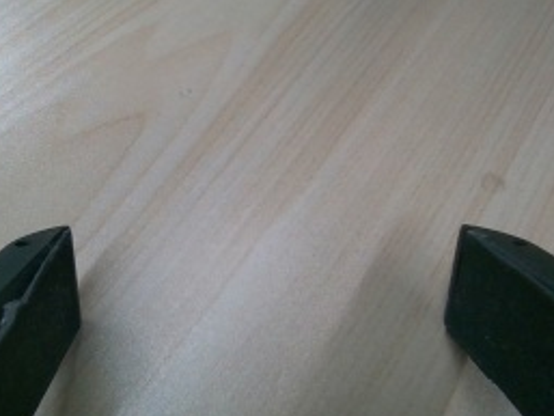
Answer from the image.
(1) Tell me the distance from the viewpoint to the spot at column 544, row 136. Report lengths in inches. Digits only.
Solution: 5.6
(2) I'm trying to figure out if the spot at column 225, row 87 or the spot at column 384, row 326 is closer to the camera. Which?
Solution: spot at column 384, row 326
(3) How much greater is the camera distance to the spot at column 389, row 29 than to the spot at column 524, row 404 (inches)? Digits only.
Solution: 3.2
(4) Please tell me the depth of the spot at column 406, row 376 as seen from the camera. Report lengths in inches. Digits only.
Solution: 4.1
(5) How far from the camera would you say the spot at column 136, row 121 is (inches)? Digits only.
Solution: 5.1
